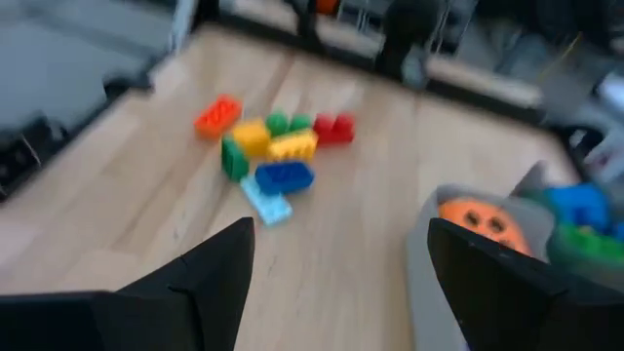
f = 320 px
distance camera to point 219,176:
14.6 inches
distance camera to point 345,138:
17.9 inches
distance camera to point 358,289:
12.5 inches
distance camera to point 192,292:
2.4 inches
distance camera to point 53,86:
63.4 inches
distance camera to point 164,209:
12.9 inches
